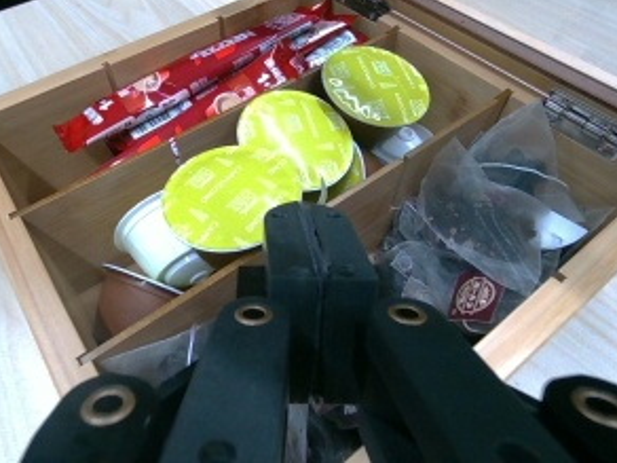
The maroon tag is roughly 1.6 centimeters across.
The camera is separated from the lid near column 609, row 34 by 36.8 centimeters.
